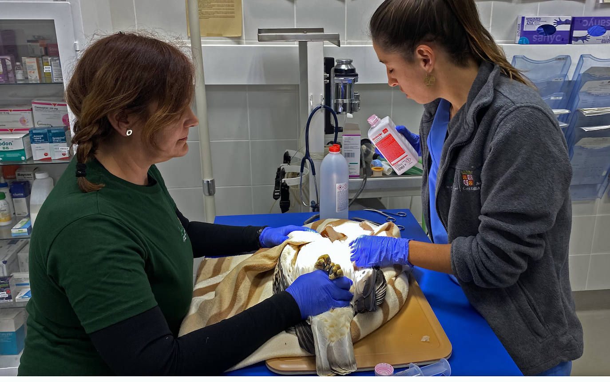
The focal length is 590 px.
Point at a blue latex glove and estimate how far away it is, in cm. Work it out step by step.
Location: (319, 293)
Opposite edges: (286, 291), (350, 292)
Apparent size = sqrt((350 - 286)^2 + (292 - 291)^2) = 64 px
Real size ≈ 14.2 cm
Depth = focal length * real size / apparent size = 590 * 14.2 / 64 = 130.9 cm
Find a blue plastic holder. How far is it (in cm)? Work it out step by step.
Location: (548, 77)
Opposite edges: (516, 55), (568, 96)
Apparent size = sqrt((568 - 516)^2 + (96 - 55)^2) = 66 px
Real size ≈ 26.1 cm
Depth = focal length * real size / apparent size = 590 * 26.1 / 66 = 233.3 cm
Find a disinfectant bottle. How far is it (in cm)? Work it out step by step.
Location: (334, 185)
Opposite edges: (334, 145), (334, 218)
Apparent size = 218 - 145 = 73 px
Real size ≈ 21.8 cm
Depth = focal length * real size / apparent size = 590 * 21.8 / 73 = 176.2 cm
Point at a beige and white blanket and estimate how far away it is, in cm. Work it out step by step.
Location: (256, 287)
Opposite edges: (192, 301), (406, 277)
Apparent size = sqrt((406 - 192)^2 + (301 - 277)^2) = 215 px
Real size ≈ 50.9 cm
Depth = focal length * real size / apparent size = 590 * 50.9 / 215 = 139.7 cm
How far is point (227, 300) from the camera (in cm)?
137.1
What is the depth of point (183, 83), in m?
1.24
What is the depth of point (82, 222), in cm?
111.0
